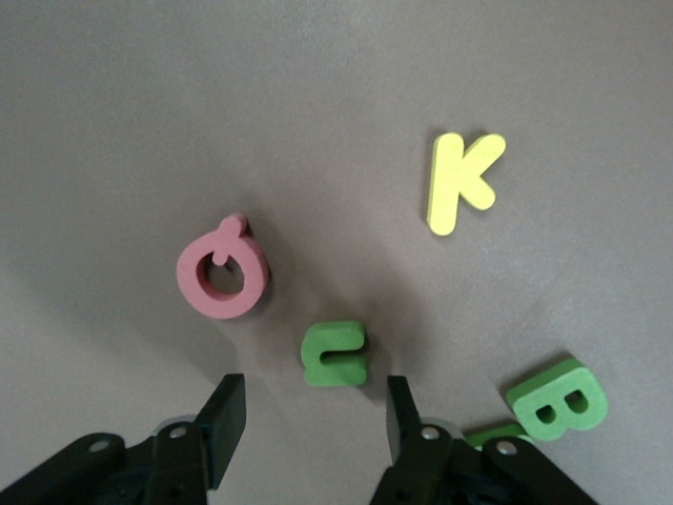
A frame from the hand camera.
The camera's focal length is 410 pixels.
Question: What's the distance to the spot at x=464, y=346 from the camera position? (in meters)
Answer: 0.155 m

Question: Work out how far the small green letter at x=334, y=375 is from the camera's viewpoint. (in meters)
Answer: 0.153 m

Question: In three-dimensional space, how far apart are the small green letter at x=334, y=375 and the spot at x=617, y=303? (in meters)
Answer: 0.107 m

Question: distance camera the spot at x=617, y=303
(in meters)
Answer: 0.147 m

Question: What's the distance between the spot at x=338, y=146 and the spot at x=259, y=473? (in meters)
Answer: 0.140 m

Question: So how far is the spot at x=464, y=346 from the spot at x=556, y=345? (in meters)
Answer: 0.034 m

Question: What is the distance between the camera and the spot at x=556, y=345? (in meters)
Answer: 0.152 m

